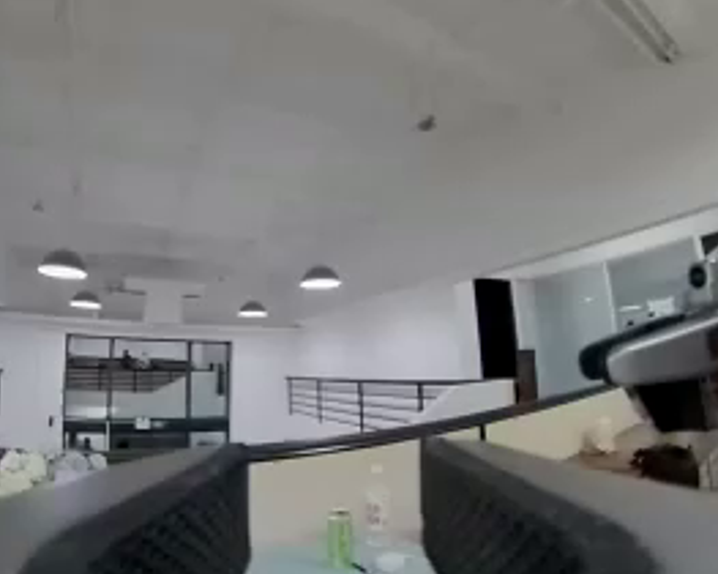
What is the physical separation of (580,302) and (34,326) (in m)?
8.961

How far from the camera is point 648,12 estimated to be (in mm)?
2275

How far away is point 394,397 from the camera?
6.025m

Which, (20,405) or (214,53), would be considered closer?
(214,53)

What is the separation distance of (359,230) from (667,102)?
14.046 ft

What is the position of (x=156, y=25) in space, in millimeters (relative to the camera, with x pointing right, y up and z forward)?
(-1449, 1877, 2394)

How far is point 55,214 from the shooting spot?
454.0 centimetres

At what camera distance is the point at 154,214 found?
499.9cm

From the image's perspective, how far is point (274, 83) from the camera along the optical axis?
3.175 meters

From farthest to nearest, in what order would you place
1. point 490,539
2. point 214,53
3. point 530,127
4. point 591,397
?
1. point 530,127
2. point 214,53
3. point 591,397
4. point 490,539

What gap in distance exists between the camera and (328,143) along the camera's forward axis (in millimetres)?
4112

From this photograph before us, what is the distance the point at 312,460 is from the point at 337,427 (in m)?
5.871

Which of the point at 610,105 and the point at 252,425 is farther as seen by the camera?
the point at 252,425

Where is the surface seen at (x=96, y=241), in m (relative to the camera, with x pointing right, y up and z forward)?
(-3.958, 0.621, 5.454)

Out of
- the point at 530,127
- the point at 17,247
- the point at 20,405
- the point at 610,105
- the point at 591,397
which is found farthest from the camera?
the point at 20,405

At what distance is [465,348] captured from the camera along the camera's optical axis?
536.6cm

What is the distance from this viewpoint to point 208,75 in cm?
296.0

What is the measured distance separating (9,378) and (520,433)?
7891 mm

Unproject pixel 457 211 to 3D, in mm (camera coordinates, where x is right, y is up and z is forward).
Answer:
(1165, 872, 4719)

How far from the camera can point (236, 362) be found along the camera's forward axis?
7456 mm

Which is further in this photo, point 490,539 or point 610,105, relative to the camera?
point 610,105

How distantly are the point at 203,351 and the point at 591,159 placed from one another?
22.620ft

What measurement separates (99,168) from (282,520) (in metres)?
4.299
